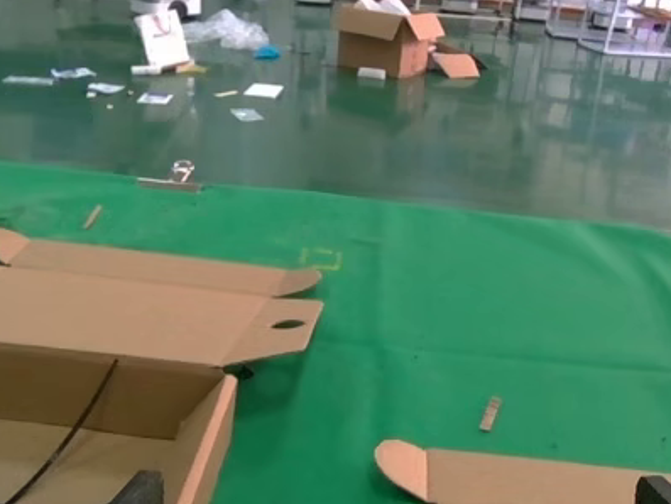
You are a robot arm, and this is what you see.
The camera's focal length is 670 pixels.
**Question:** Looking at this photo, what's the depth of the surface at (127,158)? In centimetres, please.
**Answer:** 274.8

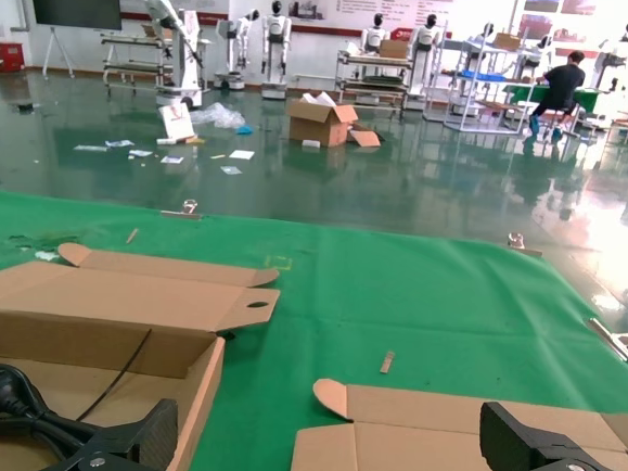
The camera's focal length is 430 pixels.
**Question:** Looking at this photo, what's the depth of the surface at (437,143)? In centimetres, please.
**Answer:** 468.2

